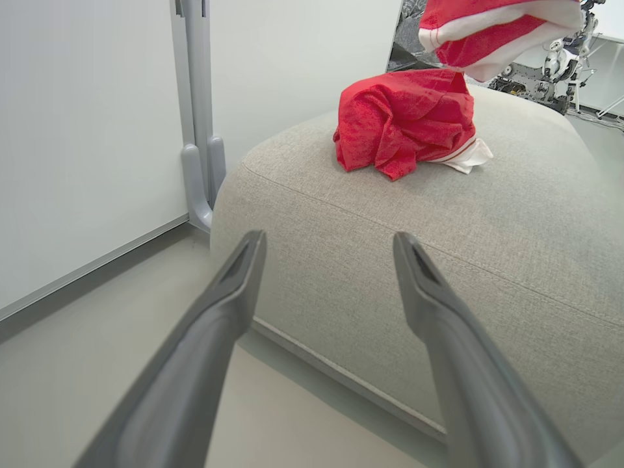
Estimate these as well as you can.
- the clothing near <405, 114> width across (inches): 6.2
